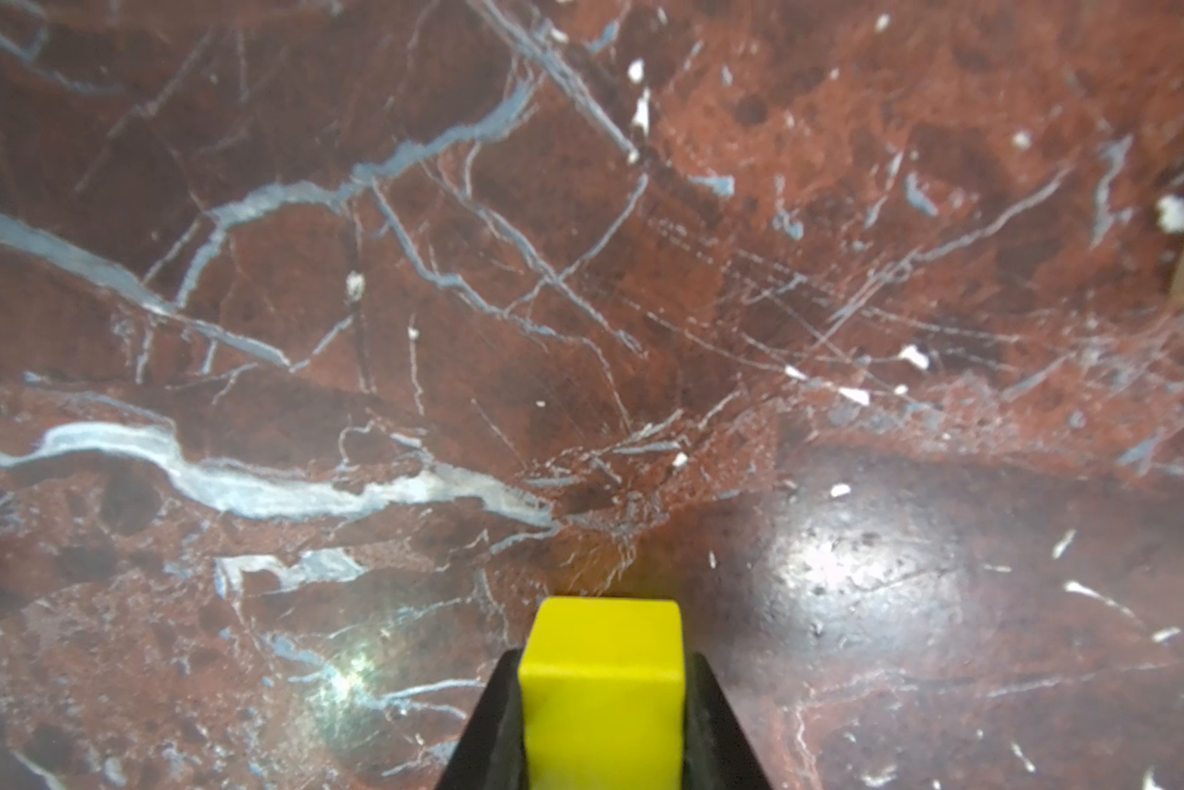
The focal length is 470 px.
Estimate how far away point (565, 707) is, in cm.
8.0
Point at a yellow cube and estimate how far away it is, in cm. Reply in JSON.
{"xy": [602, 660], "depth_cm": 8.1}
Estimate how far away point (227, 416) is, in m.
0.097
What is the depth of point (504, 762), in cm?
7.1
